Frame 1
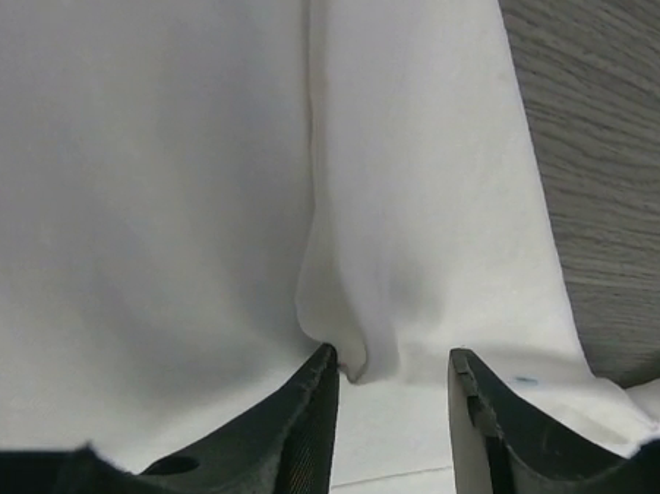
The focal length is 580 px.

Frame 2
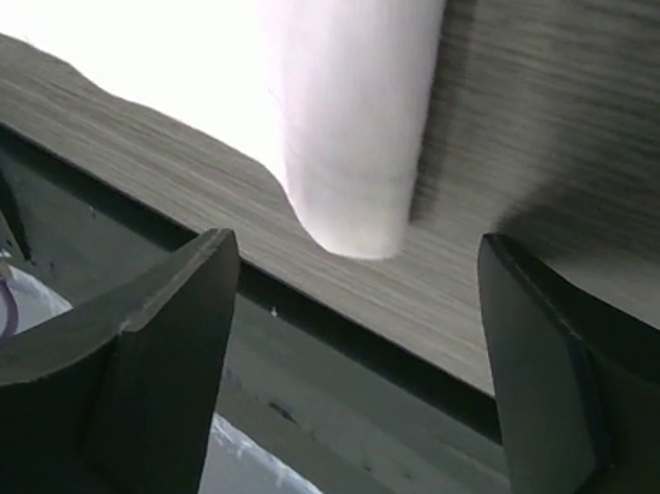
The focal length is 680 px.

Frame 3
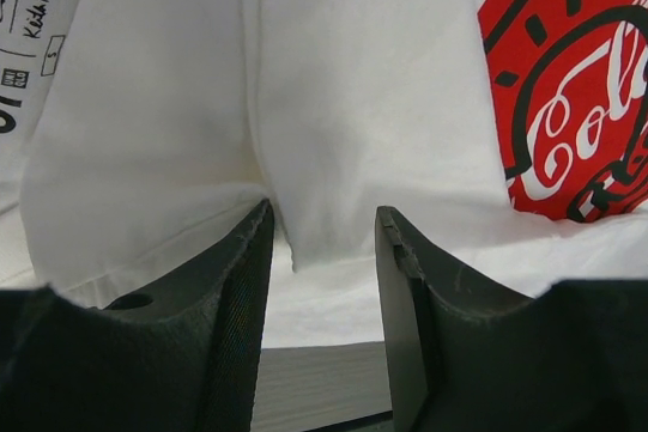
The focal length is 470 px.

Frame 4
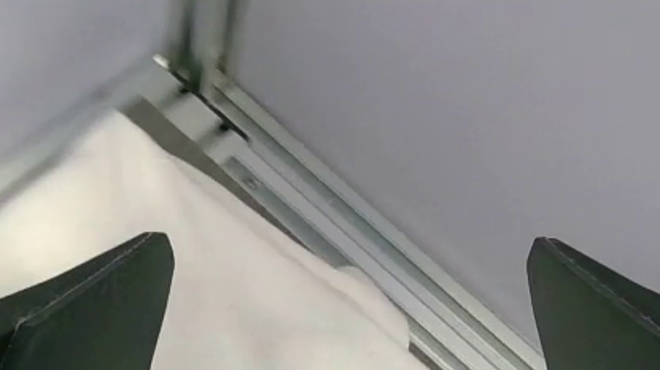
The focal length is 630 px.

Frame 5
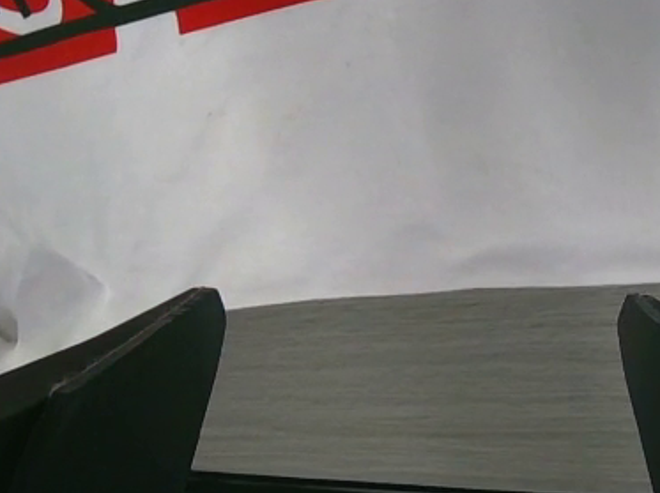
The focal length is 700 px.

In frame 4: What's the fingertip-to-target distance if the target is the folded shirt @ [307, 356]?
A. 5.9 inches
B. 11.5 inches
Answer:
A
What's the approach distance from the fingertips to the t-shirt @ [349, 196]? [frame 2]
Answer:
0.6 inches
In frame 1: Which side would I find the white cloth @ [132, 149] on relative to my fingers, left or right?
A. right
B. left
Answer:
B
